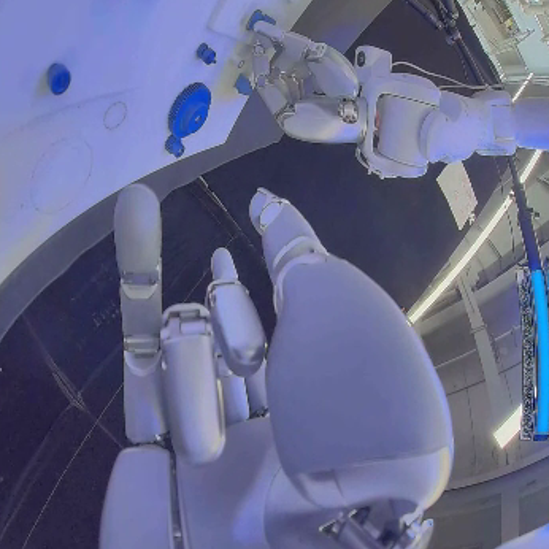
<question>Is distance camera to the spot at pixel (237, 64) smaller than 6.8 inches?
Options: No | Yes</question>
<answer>No</answer>
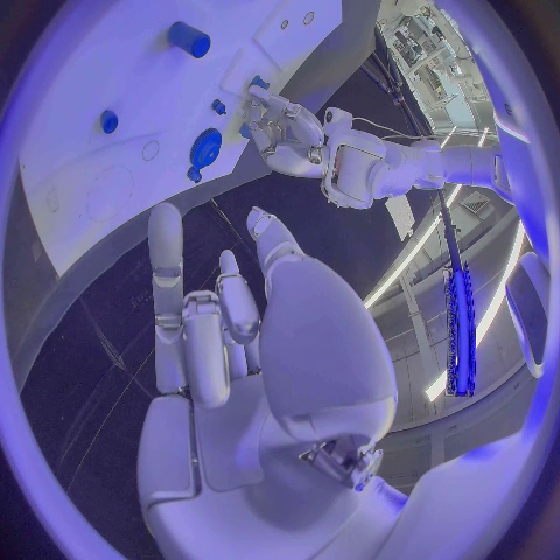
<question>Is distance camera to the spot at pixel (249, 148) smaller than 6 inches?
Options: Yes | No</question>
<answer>No</answer>
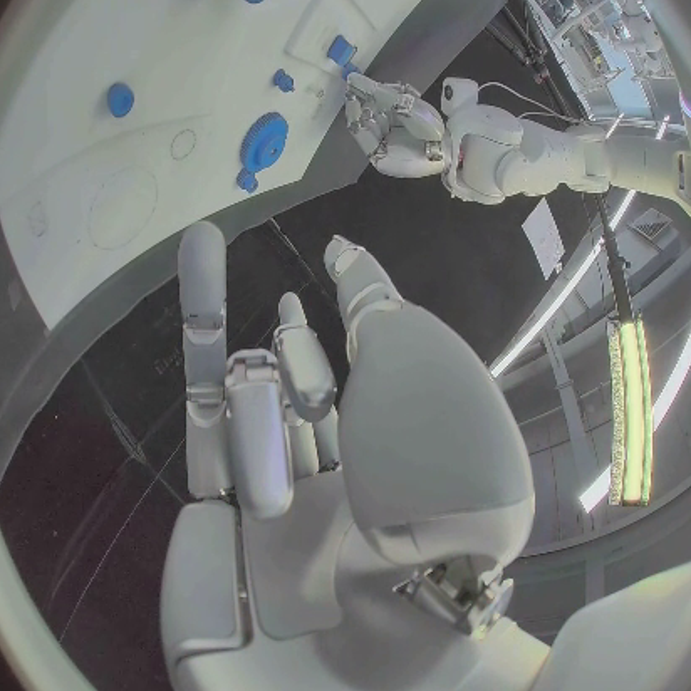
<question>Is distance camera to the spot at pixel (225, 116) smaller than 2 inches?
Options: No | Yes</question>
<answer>No</answer>
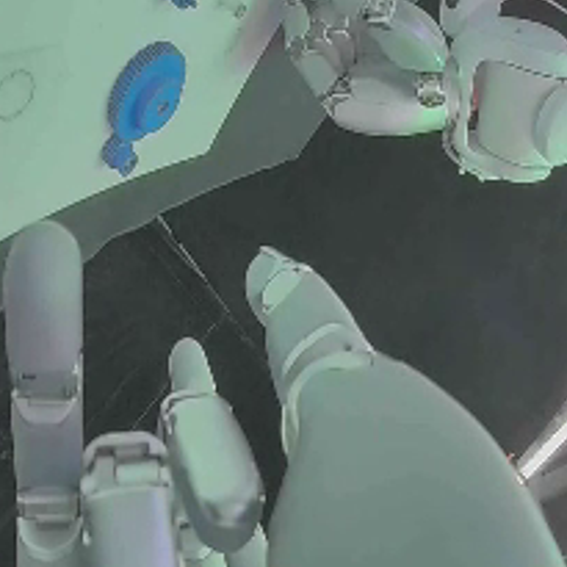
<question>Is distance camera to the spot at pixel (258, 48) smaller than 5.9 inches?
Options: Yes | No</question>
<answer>No</answer>
